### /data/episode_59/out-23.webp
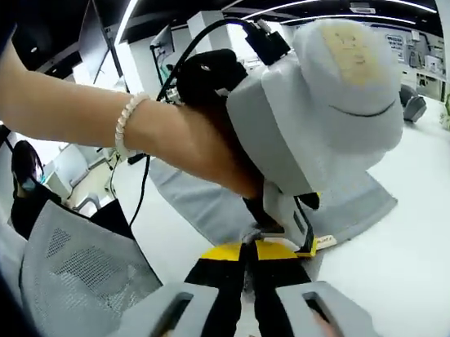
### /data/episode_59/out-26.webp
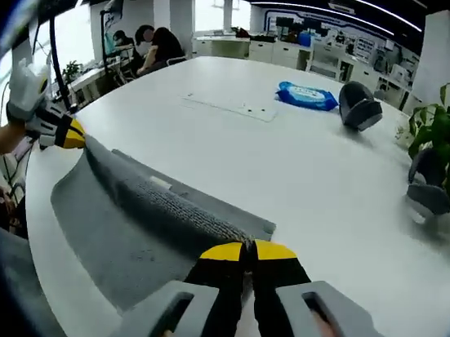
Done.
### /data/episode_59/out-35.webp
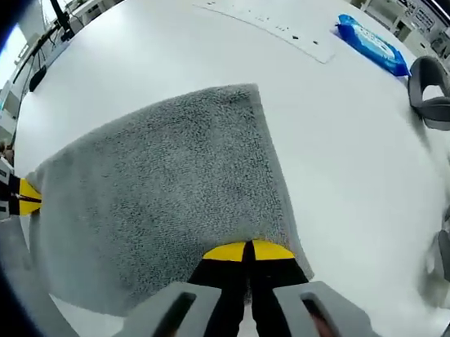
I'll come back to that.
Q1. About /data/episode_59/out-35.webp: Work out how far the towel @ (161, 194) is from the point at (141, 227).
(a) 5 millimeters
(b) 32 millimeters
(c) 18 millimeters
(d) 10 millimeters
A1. b

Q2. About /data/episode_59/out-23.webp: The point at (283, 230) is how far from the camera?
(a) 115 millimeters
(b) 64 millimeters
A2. a

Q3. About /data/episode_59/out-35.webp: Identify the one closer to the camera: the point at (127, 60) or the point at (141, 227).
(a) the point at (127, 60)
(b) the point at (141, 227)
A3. b

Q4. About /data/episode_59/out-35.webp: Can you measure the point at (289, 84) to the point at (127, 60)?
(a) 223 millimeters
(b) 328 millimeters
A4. a

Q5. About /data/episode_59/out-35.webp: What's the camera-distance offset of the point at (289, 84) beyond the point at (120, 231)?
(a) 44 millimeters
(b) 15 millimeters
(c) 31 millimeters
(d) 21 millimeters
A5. a

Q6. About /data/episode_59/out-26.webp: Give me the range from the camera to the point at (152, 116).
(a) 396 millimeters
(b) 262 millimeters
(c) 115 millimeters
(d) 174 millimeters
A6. a

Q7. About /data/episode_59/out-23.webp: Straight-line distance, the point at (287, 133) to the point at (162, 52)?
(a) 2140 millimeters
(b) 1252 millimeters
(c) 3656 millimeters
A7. a

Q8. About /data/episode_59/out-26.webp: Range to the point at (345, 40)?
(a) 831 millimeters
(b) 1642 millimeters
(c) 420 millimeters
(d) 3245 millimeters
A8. d

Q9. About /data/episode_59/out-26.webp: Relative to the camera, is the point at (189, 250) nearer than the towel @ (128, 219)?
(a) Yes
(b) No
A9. a

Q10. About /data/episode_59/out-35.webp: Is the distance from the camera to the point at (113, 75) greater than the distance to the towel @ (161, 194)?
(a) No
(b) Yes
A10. b

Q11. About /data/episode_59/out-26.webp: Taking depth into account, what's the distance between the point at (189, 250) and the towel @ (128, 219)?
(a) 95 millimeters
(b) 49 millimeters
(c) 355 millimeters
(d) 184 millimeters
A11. a

